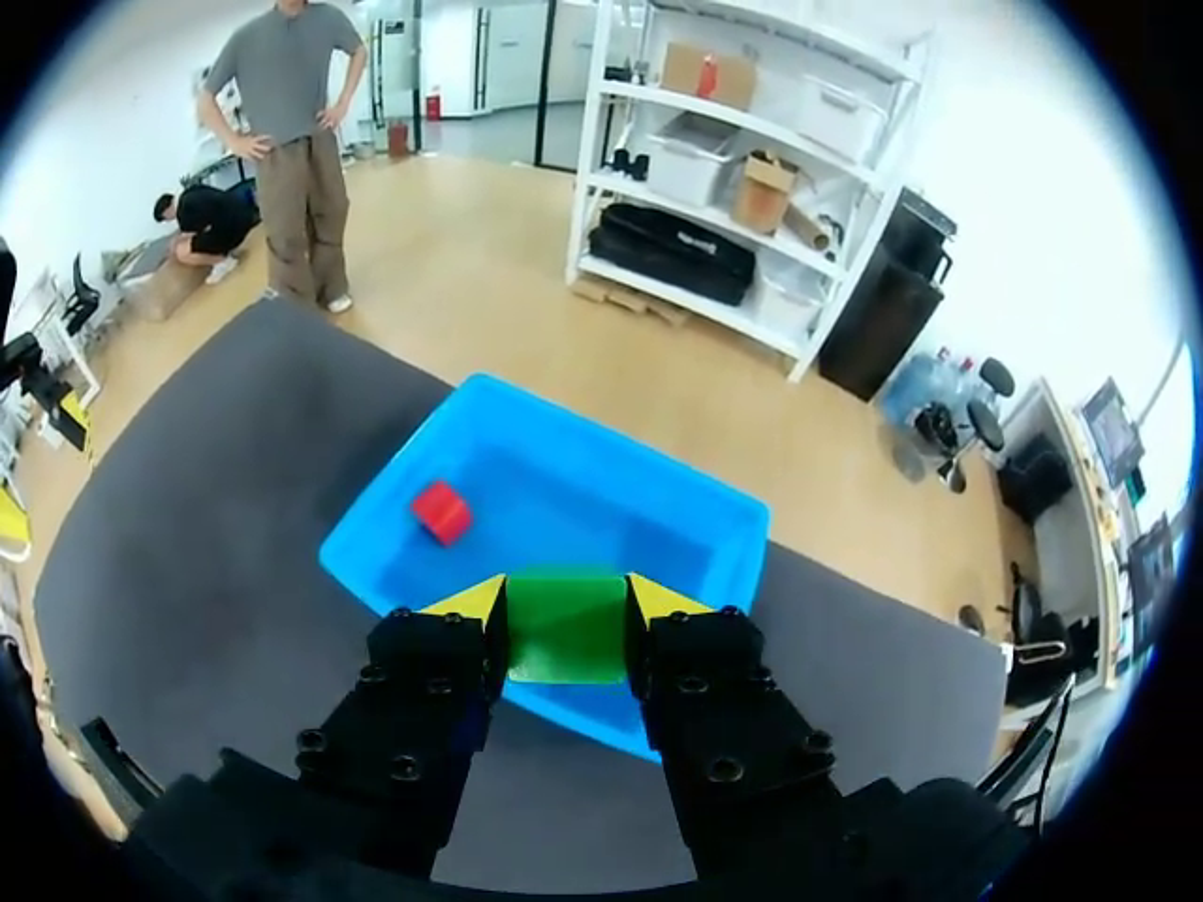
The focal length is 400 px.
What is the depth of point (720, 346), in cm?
159.8
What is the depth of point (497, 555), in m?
0.270
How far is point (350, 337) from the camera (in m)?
0.391
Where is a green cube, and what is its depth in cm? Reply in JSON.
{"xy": [564, 626], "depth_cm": 10.3}
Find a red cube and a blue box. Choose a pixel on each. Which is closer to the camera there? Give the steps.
Red cube: pixel (444, 513), depth ≈ 25.0 cm
Blue box: pixel (621, 510), depth ≈ 29.8 cm
Compare the depths: 25.0 < 29.8
Closer to the camera: red cube
